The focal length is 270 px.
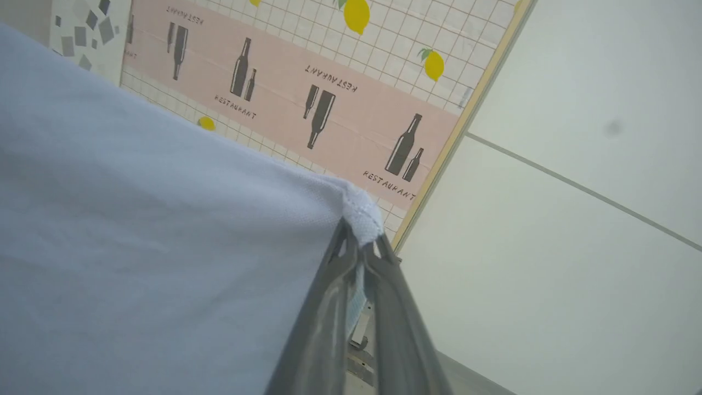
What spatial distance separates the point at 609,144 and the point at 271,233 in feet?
3.265

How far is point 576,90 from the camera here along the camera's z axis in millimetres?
734

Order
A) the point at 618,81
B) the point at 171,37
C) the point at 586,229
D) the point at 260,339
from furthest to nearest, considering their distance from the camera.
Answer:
1. the point at 171,37
2. the point at 586,229
3. the point at 618,81
4. the point at 260,339

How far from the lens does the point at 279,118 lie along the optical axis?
0.848 metres

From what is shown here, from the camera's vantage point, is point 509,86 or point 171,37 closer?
point 509,86

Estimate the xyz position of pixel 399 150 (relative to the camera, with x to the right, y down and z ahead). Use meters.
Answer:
(0.136, -0.132, 0.754)

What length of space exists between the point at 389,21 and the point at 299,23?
0.259 meters

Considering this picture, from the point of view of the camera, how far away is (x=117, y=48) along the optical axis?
98.2cm

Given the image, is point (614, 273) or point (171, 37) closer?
point (614, 273)

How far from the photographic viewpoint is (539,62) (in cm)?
74.6

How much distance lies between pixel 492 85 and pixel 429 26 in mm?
277

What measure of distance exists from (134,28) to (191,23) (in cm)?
27.8

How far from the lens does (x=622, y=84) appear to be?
27.45 inches

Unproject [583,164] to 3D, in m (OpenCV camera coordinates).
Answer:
(0.680, -0.097, 0.771)

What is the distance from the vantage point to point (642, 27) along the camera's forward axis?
25.66 inches

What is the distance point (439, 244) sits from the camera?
3.132 feet

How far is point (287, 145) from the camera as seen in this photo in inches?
33.90
